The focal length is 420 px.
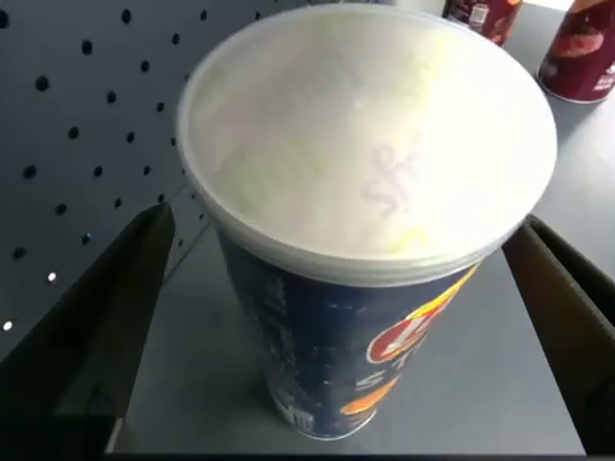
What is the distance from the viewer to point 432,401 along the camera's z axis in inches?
9.45

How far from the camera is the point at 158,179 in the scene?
10.20 inches

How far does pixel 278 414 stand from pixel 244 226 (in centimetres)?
20.5

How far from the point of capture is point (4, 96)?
0.528 feet

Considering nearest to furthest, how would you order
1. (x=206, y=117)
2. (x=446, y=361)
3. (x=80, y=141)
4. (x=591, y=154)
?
1. (x=206, y=117)
2. (x=80, y=141)
3. (x=446, y=361)
4. (x=591, y=154)

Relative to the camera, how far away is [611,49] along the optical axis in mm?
338

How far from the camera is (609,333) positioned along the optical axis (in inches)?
3.14

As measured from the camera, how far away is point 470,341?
259 millimetres

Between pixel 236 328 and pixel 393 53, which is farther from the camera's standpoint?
pixel 236 328

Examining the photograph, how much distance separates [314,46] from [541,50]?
44.9 cm

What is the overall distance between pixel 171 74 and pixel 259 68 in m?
0.187

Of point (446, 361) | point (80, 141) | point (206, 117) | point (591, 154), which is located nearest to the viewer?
point (206, 117)

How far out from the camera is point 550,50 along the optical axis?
37.5cm

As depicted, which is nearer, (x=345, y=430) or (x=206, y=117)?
(x=206, y=117)

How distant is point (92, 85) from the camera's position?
196 mm

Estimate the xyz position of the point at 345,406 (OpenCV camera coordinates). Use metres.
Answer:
(0.014, 0.064, 0.151)

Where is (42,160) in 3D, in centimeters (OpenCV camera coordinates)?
(-11.6, -3.1, 18.5)

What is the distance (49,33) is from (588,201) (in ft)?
1.162

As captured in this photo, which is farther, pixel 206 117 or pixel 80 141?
pixel 80 141

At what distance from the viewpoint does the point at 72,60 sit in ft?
0.597

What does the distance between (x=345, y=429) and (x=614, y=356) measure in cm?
14.9

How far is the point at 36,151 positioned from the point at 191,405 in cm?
15.8

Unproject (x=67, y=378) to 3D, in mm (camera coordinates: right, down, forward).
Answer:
(-40, 25, 70)
